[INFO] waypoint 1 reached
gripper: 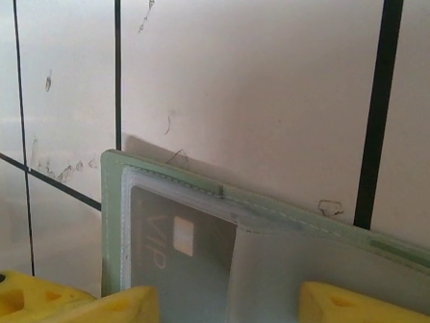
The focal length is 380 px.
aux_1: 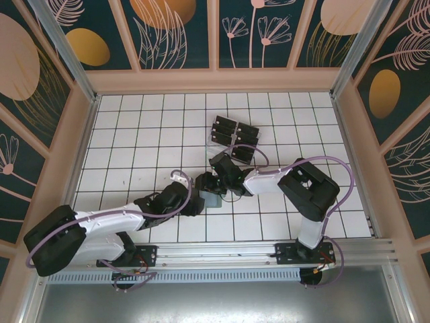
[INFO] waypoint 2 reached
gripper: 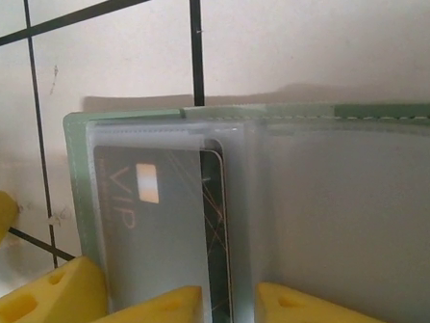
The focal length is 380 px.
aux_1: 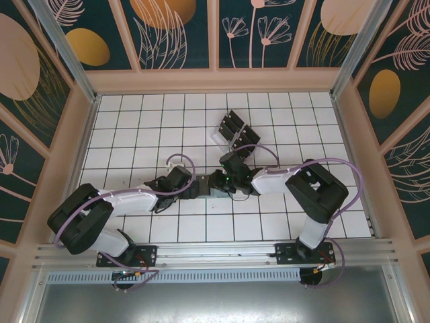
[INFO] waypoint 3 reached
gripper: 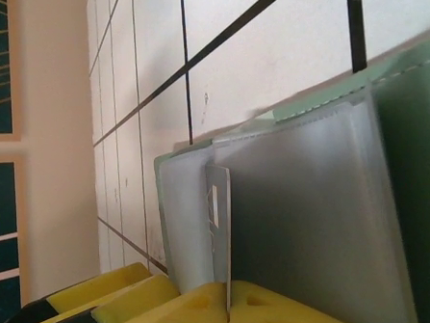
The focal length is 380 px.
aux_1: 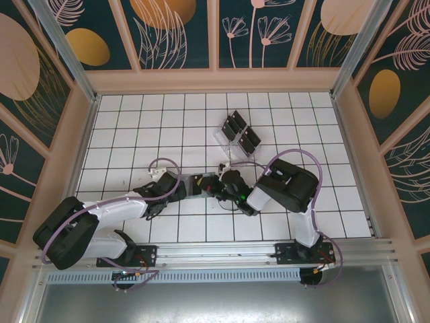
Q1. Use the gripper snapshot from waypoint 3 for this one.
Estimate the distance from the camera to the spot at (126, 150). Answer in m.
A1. Roughly 0.310 metres

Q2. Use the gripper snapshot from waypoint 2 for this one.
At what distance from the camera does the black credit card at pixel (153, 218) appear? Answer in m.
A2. Roughly 0.116 metres

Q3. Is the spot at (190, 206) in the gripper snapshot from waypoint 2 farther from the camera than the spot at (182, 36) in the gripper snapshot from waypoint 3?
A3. No

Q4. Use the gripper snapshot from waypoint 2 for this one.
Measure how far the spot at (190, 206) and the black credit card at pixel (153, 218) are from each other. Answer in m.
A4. Roughly 0.016 metres

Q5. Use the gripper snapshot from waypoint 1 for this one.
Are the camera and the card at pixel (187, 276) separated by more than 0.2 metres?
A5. No

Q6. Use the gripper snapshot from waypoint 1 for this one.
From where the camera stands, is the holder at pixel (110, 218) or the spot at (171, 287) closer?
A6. The spot at (171, 287)

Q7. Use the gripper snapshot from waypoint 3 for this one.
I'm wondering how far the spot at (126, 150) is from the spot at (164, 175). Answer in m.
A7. Roughly 0.152 metres

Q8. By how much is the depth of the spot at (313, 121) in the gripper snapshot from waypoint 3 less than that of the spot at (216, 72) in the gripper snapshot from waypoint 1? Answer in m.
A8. 0.028 metres

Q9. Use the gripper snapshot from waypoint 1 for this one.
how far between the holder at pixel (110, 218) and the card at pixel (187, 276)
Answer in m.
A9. Roughly 0.045 metres

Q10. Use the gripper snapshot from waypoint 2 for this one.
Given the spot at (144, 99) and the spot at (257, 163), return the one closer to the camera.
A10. The spot at (257, 163)

